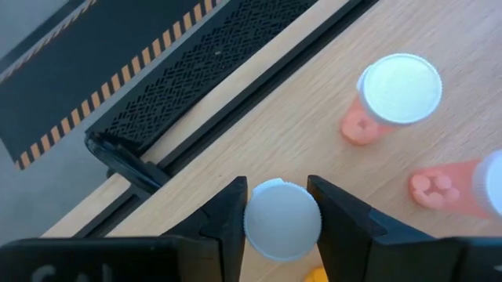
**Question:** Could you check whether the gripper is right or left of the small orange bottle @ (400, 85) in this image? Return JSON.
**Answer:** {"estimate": "left"}

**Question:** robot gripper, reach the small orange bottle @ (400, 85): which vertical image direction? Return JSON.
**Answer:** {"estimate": "up"}

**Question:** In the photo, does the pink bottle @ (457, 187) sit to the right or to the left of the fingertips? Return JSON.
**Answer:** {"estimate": "right"}

